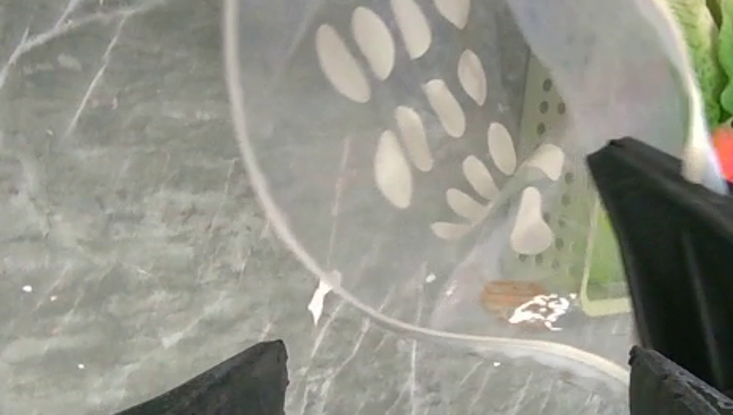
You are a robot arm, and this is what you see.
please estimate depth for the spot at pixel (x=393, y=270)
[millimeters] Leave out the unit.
441
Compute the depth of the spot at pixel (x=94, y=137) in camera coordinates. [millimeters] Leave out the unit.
330
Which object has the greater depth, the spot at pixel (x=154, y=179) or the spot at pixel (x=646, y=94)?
spot at pixel (x=154, y=179)
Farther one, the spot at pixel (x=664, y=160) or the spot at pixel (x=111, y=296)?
spot at pixel (x=111, y=296)
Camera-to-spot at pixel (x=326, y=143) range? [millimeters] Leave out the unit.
399
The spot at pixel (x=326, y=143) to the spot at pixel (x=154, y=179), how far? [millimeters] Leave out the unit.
96
